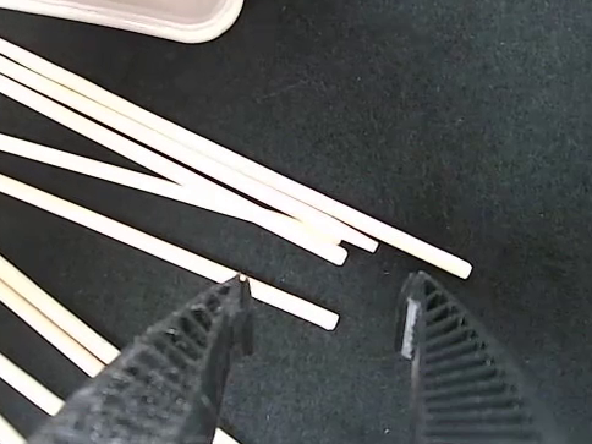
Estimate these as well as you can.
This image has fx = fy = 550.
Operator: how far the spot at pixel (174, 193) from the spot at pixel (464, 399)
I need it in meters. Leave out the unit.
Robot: 0.131
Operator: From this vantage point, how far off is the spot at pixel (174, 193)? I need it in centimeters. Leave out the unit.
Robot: 19.8
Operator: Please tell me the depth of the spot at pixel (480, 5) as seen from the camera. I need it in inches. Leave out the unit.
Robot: 7.9
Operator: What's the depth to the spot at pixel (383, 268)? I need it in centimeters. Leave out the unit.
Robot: 19.6
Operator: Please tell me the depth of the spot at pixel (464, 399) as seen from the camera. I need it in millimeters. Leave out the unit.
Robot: 96
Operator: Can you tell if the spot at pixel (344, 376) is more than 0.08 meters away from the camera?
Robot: yes
